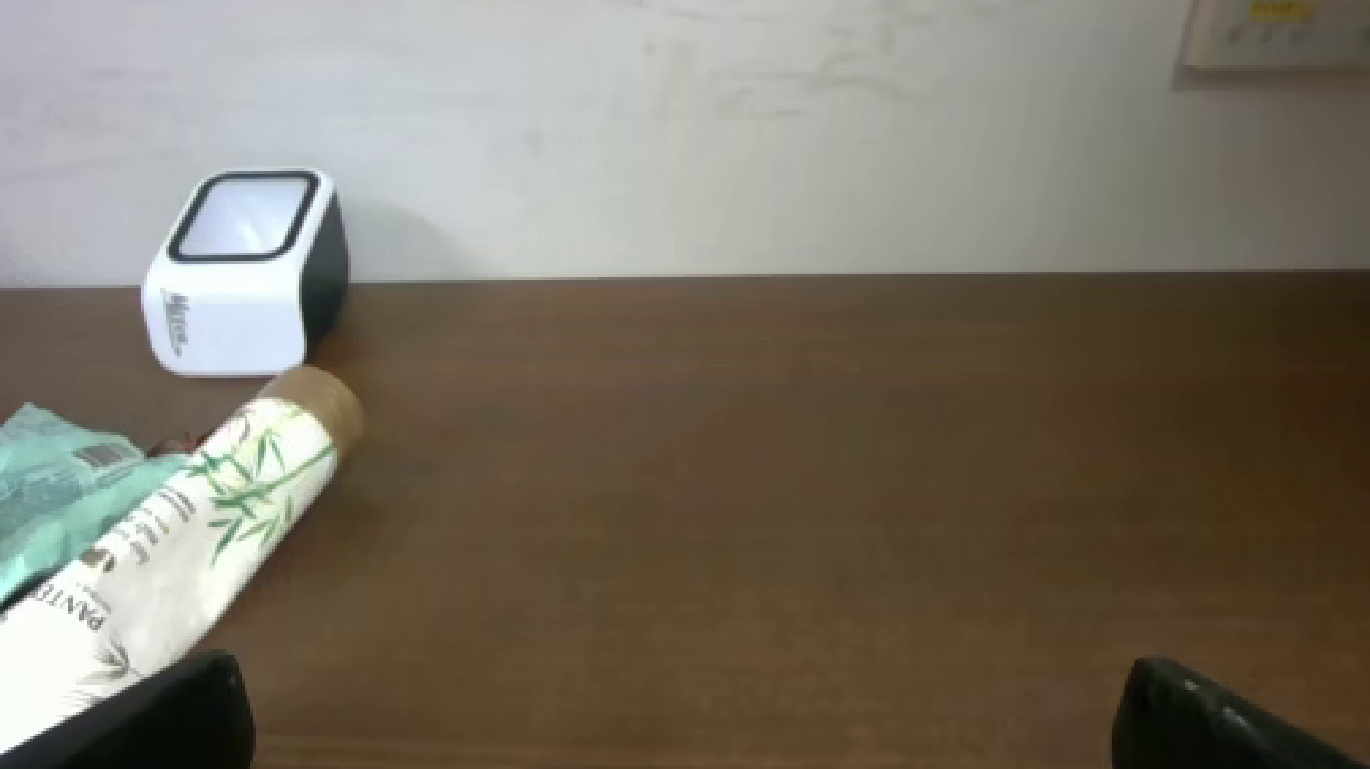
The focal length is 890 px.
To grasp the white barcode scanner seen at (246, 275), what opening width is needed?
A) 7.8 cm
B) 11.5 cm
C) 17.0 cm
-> B
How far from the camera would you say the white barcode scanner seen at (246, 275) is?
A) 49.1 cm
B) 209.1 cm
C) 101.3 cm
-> A
